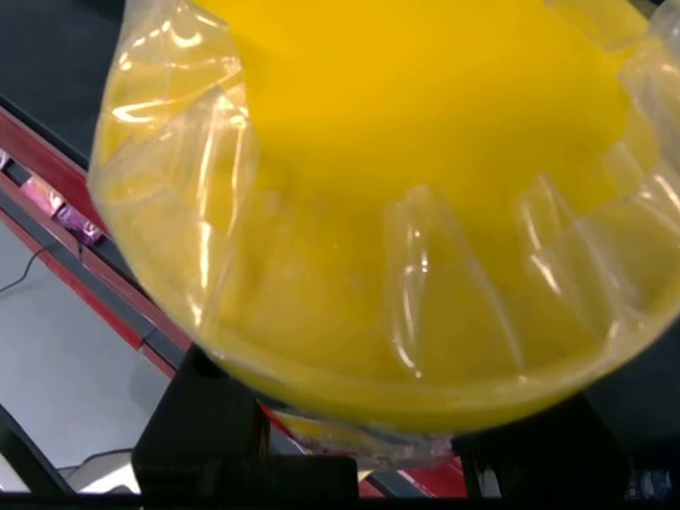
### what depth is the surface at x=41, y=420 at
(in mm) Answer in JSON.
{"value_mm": 1132}

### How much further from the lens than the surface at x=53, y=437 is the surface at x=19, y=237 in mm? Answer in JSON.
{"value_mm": 222}

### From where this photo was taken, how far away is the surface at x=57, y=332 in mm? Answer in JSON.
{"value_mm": 1230}

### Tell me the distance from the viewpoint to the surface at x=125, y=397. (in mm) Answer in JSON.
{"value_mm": 1143}

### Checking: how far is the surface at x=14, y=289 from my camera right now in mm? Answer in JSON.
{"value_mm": 1295}

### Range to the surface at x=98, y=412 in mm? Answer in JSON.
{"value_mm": 1130}

